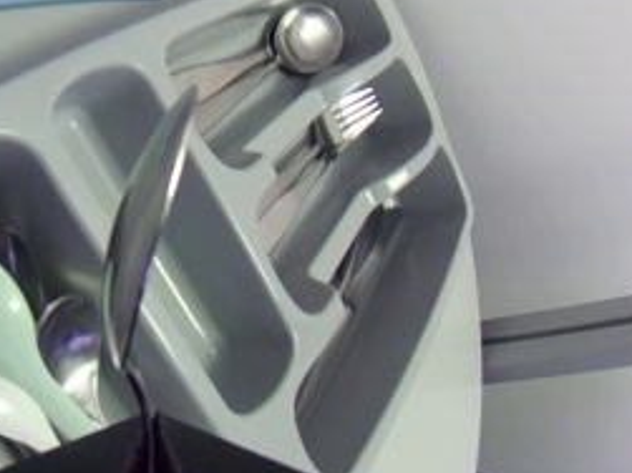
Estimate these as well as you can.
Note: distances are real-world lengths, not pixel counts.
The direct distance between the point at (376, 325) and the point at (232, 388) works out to 13.5cm.
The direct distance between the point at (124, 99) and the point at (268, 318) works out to 9.4cm.
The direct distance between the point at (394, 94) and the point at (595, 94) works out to 38.7cm.
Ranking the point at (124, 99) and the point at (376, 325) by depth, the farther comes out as the point at (376, 325).
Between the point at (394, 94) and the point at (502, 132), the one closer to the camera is the point at (394, 94).
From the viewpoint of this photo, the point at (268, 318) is 21.1cm away.
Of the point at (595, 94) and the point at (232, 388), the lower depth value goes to the point at (232, 388).
